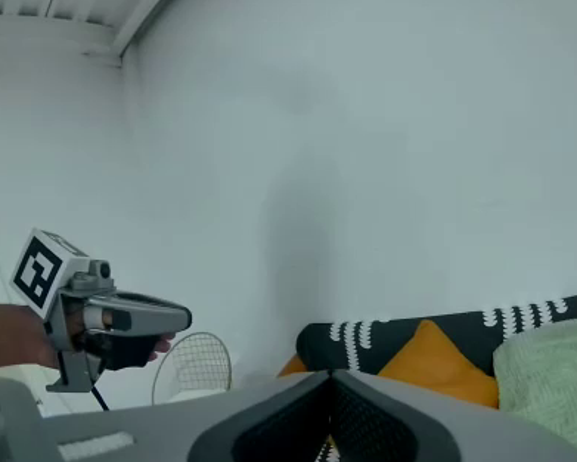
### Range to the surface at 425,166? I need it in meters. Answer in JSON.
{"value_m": 0.642}

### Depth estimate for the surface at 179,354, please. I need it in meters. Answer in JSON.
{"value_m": 1.283}

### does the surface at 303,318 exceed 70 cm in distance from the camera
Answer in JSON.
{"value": true}

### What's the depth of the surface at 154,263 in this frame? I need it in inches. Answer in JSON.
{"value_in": 58.6}

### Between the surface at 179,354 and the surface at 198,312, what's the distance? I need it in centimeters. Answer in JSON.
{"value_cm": 31.9}

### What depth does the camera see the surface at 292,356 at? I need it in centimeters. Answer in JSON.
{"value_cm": 109.2}

